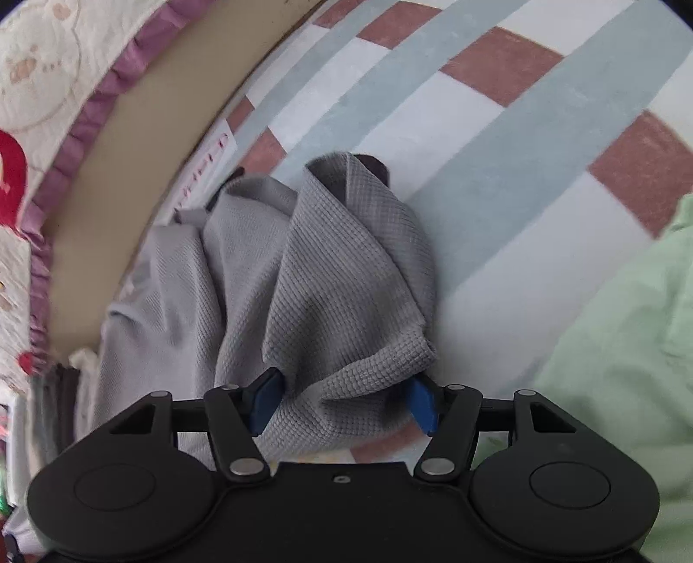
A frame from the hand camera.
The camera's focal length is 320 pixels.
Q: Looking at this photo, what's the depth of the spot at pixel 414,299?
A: It's roughly 140 millimeters from the lens.
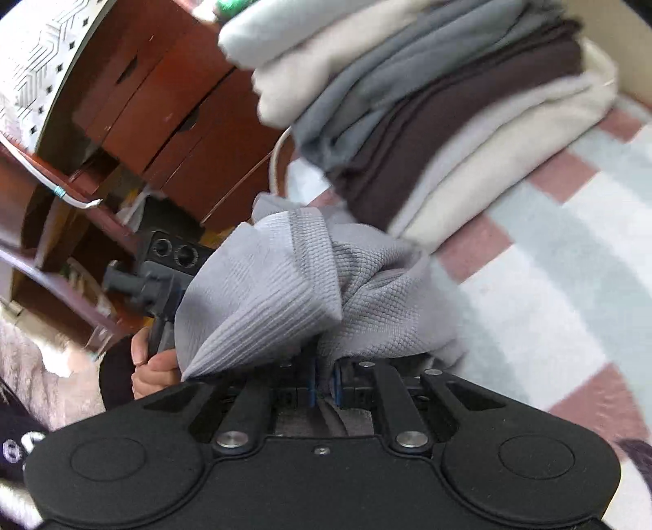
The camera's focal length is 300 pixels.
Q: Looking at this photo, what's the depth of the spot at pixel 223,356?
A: It's roughly 89 millimeters from the lens.
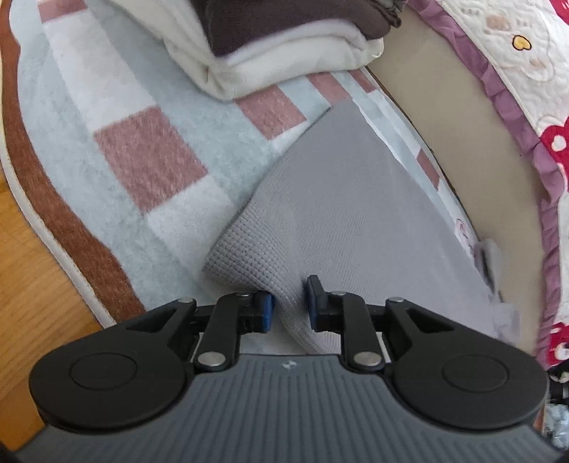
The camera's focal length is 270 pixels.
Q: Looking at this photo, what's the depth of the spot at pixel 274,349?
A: It's roughly 150 millimeters from the lens.
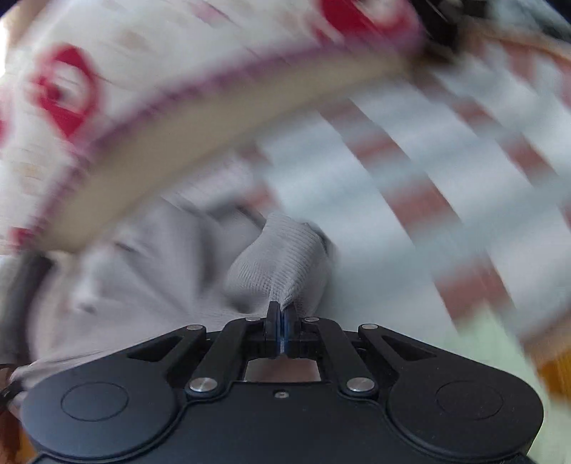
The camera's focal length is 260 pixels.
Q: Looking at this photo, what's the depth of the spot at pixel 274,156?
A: It's roughly 472 millimeters from the lens.
